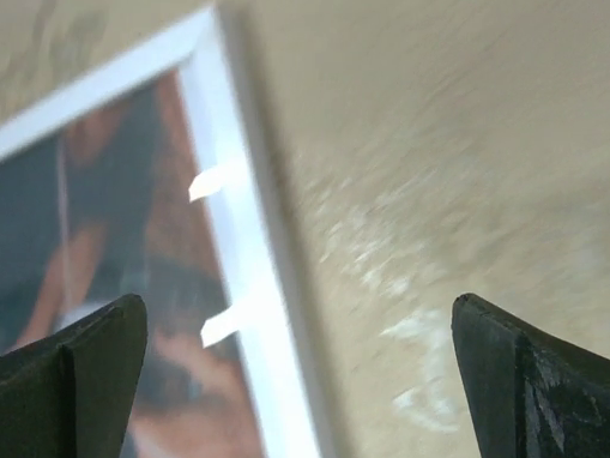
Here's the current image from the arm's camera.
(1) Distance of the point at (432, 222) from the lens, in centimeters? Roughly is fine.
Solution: 25 centimeters
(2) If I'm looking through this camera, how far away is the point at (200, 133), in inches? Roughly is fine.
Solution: 12 inches
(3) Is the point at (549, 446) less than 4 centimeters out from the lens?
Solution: no
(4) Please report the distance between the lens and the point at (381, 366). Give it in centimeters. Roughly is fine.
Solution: 26 centimeters
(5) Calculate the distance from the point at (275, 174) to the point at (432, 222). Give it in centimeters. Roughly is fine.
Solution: 9 centimeters
